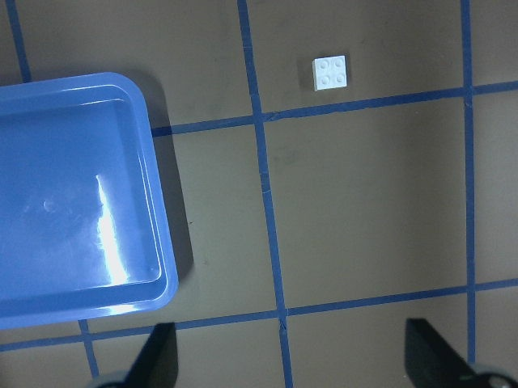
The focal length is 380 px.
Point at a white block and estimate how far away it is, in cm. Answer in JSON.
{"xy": [329, 76], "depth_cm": 39.3}
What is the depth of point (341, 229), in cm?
44.8
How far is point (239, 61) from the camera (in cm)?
40.8
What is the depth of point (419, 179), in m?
0.437
